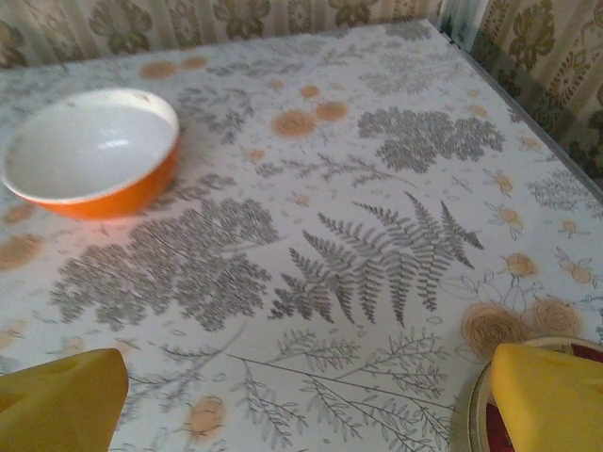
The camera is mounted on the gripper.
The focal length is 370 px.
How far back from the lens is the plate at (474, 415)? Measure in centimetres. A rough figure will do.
17
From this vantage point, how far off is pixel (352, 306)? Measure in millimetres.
234
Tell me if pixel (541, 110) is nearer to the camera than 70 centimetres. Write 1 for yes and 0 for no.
1
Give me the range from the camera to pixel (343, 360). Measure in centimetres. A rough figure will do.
21
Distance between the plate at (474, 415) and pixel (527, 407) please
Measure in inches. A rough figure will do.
4
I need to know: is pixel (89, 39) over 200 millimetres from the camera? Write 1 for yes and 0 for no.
1
